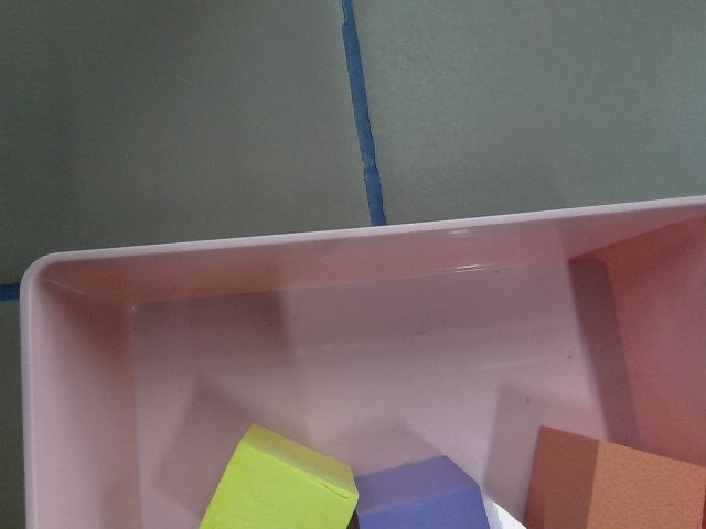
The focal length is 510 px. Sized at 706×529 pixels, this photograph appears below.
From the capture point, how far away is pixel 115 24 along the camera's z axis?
1.118ft

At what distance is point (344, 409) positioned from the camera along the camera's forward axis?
0.31 meters

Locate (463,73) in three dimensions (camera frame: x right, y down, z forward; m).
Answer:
(0.077, -0.136, 0.359)

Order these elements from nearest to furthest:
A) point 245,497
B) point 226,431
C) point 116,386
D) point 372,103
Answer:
point 245,497
point 116,386
point 226,431
point 372,103

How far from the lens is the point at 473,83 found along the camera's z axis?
358 millimetres

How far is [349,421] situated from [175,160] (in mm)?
197

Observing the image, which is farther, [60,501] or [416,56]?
[416,56]

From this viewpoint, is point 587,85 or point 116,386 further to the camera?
point 587,85

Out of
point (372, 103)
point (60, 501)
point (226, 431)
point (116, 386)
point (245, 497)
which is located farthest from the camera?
point (372, 103)

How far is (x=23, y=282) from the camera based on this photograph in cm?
20.9

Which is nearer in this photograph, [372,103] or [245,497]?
[245,497]

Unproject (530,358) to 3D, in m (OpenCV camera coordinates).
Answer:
(0.112, 0.058, 0.326)

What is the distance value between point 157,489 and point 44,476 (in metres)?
0.10

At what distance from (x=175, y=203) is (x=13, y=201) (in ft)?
0.32

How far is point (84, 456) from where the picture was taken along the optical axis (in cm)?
23.6

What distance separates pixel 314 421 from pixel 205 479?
70 mm

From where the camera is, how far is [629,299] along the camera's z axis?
12.80 inches

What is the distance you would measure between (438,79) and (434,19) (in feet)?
0.15

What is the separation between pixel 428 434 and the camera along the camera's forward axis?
12.29 inches

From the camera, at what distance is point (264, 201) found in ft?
1.08

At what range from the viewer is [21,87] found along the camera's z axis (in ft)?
1.07

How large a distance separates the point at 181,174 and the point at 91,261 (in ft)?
0.41

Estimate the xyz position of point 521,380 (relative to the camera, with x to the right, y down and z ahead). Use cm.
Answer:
(10.6, 7.1, 32.3)
